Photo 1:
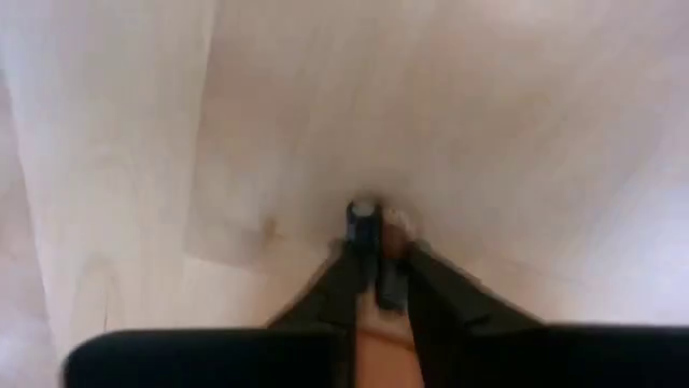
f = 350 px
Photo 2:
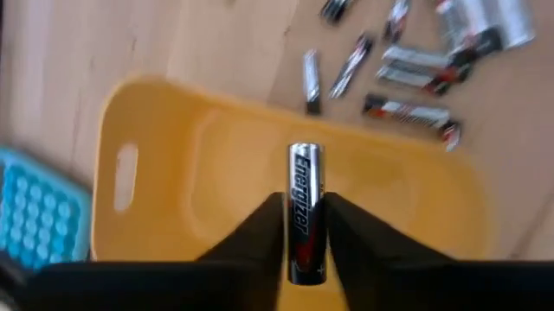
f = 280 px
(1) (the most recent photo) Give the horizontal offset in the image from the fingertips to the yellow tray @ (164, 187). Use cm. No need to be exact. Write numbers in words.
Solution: Left eleven centimetres
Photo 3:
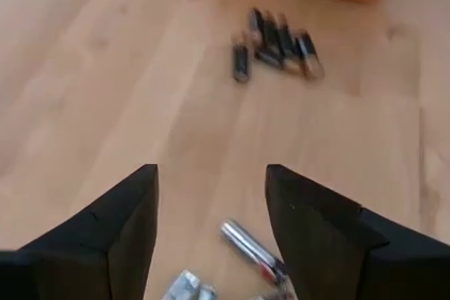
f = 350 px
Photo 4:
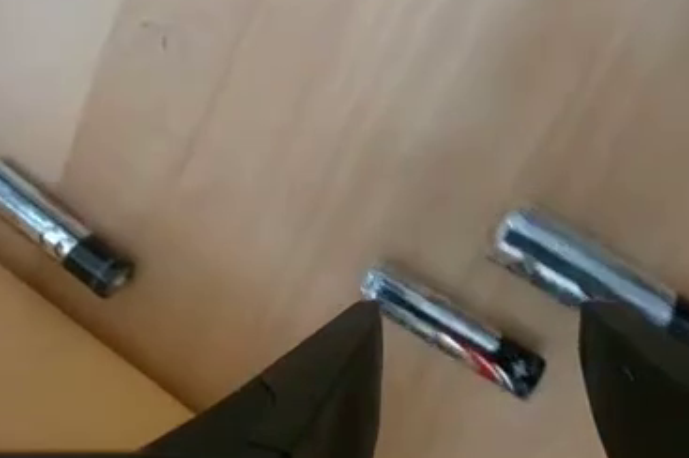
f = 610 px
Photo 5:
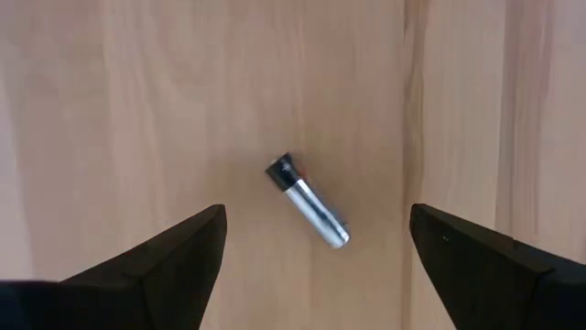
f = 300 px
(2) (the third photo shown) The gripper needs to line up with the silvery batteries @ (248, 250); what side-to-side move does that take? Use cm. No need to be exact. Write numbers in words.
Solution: Right three centimetres
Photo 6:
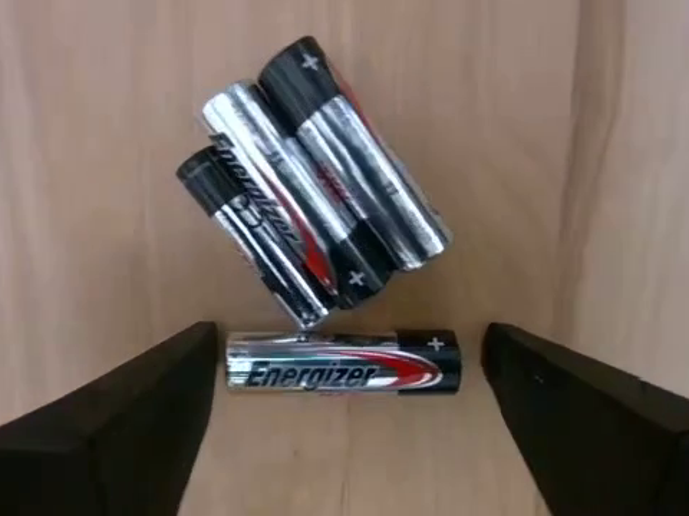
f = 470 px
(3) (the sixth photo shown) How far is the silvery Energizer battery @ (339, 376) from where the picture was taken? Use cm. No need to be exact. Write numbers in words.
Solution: Nine centimetres
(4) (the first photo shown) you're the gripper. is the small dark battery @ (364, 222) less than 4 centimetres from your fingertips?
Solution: Yes
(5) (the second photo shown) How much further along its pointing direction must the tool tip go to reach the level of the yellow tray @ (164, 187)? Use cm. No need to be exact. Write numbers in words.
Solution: Eleven centimetres
